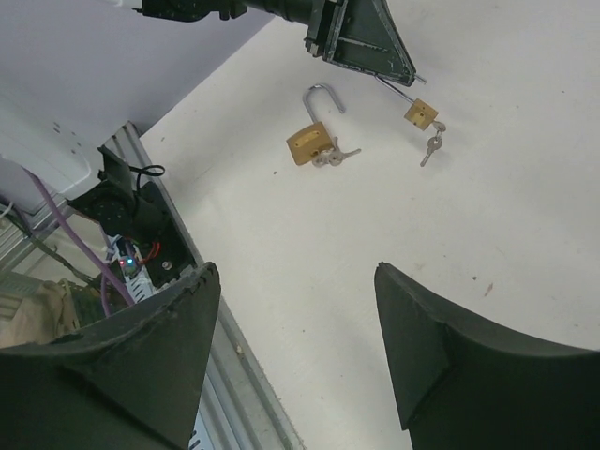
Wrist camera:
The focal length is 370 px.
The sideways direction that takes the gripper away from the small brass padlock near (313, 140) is left.
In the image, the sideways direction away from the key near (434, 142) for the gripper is left.
